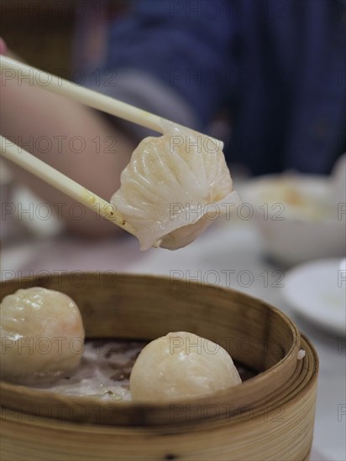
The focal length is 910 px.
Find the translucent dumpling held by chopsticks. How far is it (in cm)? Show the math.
Location: (174, 188)
Edges: (138, 240), (211, 139)
Apparent size = √((211 − 138)² + (240 − 139)²) = 125 px
True size ≈ 4.5 cm
Distance from the camera = focal length × true size / apparent size = 910 × 4.5 / 125 = 32.8 cm
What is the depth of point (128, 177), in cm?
33.0
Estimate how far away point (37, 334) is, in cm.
34.2
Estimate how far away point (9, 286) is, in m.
0.37
